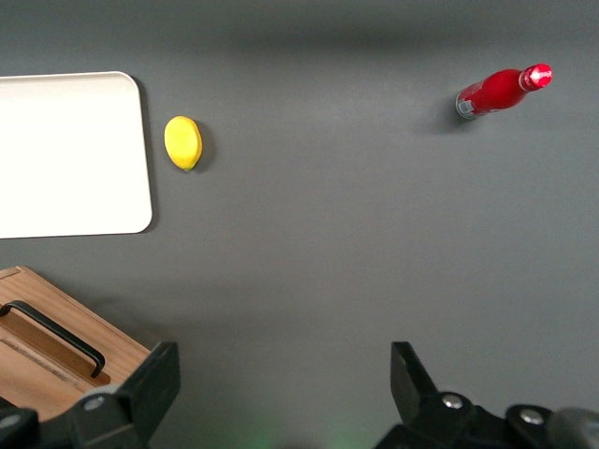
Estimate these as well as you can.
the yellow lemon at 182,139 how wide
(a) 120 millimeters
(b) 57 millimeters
b
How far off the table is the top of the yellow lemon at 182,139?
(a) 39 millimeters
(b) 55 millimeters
a
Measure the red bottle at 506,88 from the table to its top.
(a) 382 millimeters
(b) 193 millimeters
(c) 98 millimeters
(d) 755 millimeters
b
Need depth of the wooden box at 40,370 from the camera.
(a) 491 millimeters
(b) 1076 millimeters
a
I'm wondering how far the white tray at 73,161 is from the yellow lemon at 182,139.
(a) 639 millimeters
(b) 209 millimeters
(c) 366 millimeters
b
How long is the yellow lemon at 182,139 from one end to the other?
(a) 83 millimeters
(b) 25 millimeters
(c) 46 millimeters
a
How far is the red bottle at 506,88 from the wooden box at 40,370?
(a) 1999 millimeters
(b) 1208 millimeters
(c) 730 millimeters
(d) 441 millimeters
c
